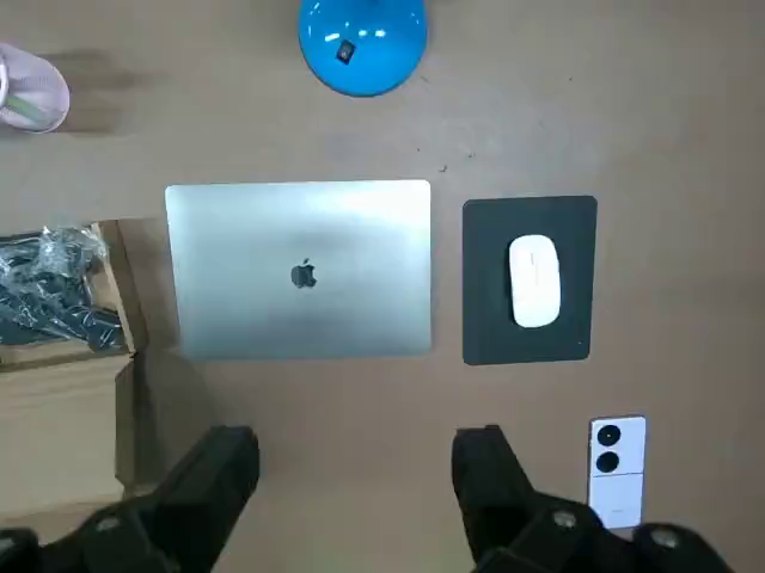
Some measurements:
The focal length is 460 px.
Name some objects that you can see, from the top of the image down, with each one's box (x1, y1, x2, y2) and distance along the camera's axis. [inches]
- blue lamp base: [299, 0, 427, 97]; 19.7 in
- white mesh pen holder: [0, 43, 71, 133]; 18.2 in
- silver laptop: [166, 180, 432, 359]; 21.8 in
- black mouse pad: [463, 196, 598, 365]; 22.9 in
- cardboard box: [0, 221, 147, 526]; 20.4 in
- clear plastic bag: [0, 228, 124, 350]; 20.4 in
- white computer mouse: [509, 235, 561, 328]; 21.3 in

